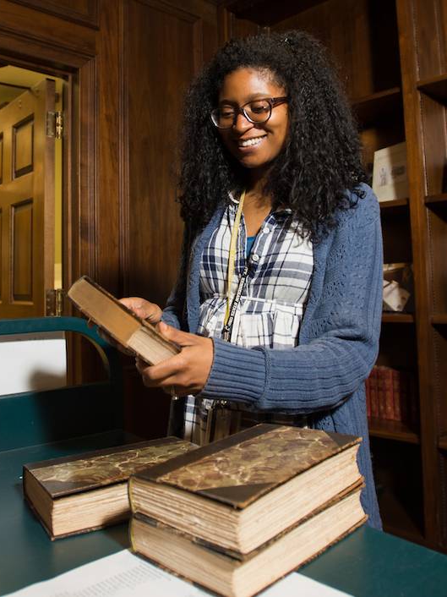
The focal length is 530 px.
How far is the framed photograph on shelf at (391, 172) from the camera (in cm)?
244.9
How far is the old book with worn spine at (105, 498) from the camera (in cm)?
64.6
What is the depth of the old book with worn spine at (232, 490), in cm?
51.7
